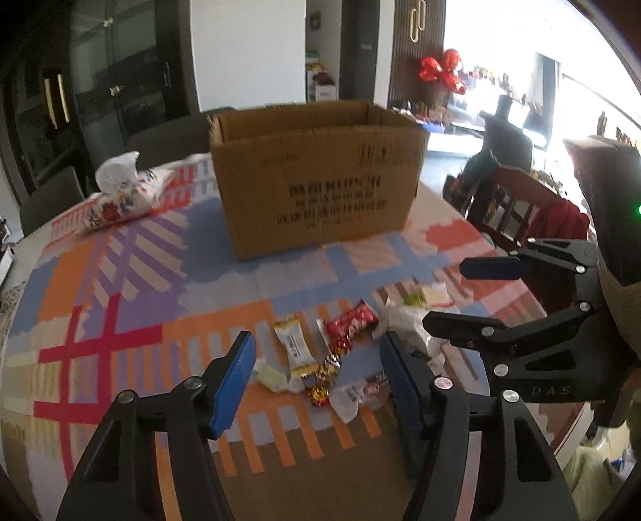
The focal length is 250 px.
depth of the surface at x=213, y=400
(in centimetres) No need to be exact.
7

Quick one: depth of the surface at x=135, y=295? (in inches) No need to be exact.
10

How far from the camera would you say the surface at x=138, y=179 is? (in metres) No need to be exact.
0.35

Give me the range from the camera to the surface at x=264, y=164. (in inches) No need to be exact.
8

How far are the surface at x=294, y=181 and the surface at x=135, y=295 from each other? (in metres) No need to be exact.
0.24

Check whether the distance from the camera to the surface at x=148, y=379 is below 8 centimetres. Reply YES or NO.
NO

